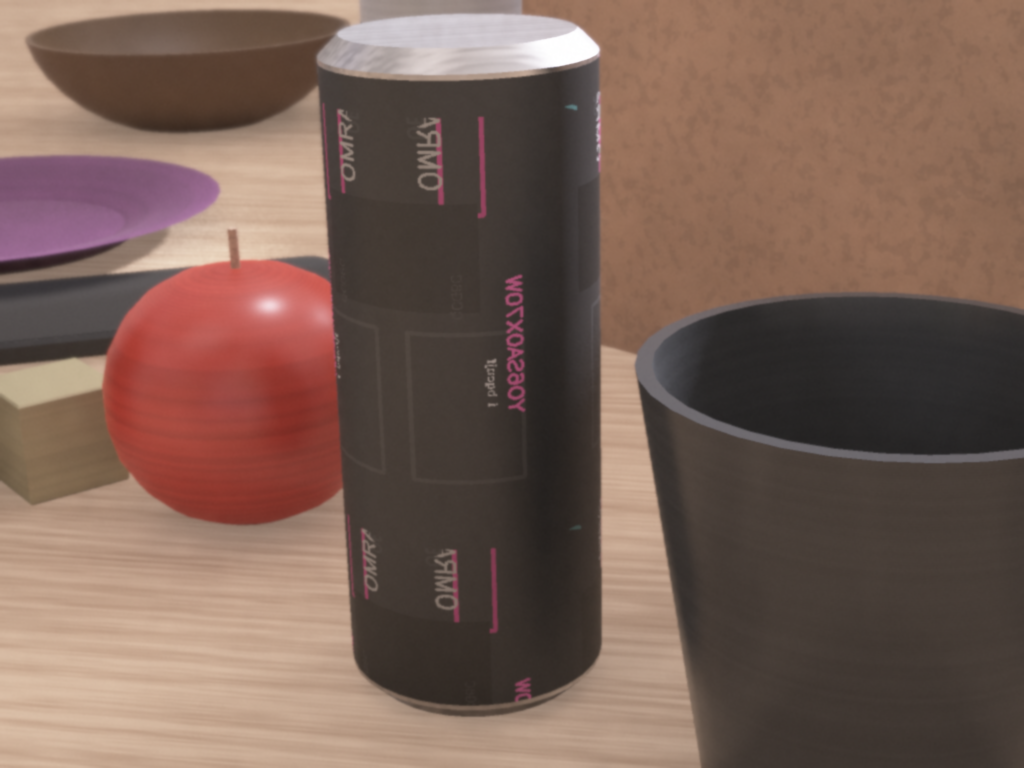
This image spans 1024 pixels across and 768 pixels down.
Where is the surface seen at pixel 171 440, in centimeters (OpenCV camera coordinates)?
(-8.0, 1.3, 39.6)

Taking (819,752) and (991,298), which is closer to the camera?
(819,752)

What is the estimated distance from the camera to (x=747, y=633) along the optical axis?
0.901ft

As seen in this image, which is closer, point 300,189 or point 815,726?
point 815,726

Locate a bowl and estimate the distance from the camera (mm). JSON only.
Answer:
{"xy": [191, 77], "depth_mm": 861}

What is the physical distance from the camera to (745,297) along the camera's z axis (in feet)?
1.676

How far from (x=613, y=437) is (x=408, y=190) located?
19.4 cm

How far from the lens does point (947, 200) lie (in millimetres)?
454

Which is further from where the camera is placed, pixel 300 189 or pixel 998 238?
pixel 300 189

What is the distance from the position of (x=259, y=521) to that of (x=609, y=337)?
0.176 meters

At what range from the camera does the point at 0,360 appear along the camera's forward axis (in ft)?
1.801

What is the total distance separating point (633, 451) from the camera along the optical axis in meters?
0.470

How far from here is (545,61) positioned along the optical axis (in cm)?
29.6

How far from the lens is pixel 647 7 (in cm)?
50.8

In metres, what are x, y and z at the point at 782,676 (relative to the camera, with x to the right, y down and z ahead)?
(0.044, 0.048, 0.274)

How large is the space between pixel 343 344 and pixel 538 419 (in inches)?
1.59

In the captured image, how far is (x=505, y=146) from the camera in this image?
0.296 metres

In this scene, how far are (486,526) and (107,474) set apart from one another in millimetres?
170
